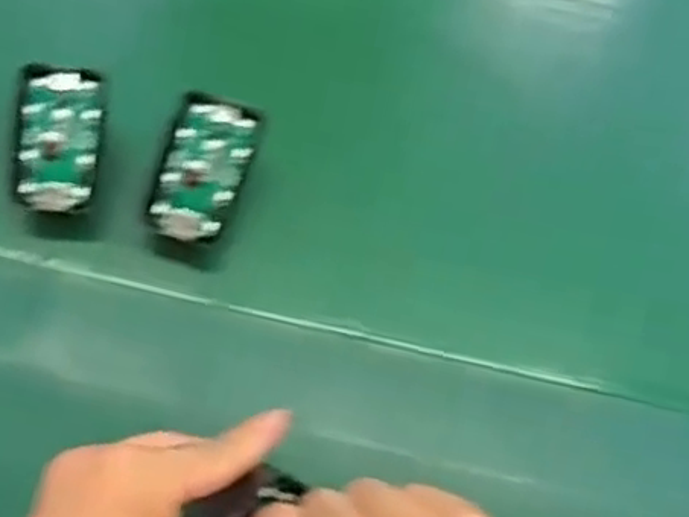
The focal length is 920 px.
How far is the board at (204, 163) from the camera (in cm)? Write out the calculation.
Edge pixels: (227, 100), (177, 251)
Physical size ≈ 7.4 cm
Size in the image = √((227 - 177)² + (251 - 100)²) = 159 px
Depth = focal length · physical size / size in the image = 920 · 7.4 / 159 = 42.8 cm
